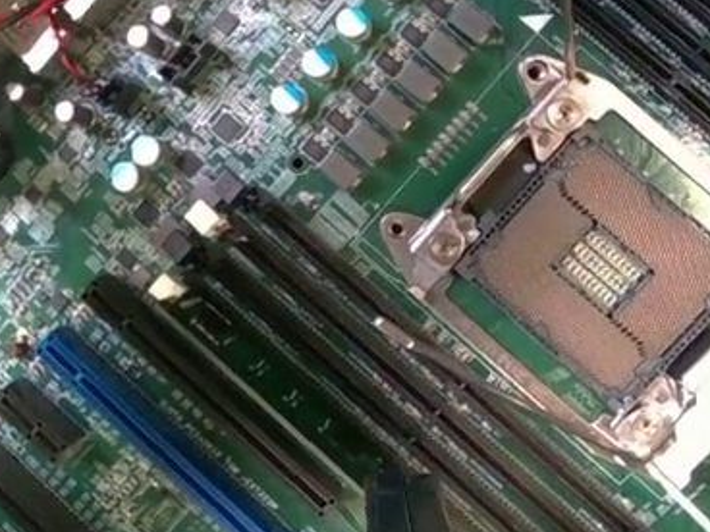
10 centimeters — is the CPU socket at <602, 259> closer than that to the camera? Nope.
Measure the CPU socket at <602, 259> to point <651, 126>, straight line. Approximately 3.7 centimeters.
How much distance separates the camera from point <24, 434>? 21.3 centimeters or so.
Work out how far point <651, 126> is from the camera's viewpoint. I'd estimate 19.8 centimeters.
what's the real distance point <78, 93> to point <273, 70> 5.7 centimeters
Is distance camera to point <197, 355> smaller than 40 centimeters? Yep.
